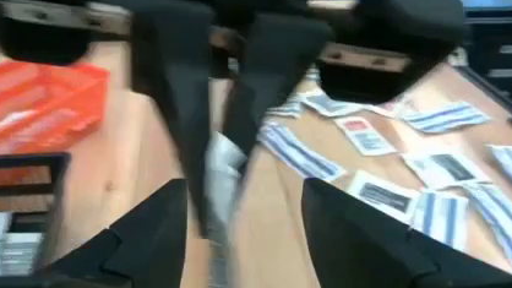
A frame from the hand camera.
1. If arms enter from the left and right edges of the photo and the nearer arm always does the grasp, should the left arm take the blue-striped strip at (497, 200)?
no
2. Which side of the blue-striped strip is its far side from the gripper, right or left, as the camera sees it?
right
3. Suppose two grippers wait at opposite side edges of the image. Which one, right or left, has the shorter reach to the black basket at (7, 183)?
left
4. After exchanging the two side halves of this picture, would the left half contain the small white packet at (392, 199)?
yes
